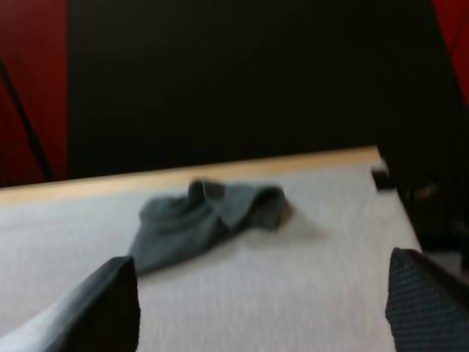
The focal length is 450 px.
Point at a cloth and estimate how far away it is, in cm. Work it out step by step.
Location: (181, 227)
Edges: (134, 241), (280, 189)
Apparent size = √((280 - 134)² + (241 - 189)²) = 155 px
Actual size ≈ 24.8 cm
Distance = focal length · actual size / apparent size = 450 · 24.8 / 155 = 72.0 cm
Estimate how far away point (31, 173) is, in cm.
153.2
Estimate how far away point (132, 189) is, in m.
0.862
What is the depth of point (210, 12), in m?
1.106
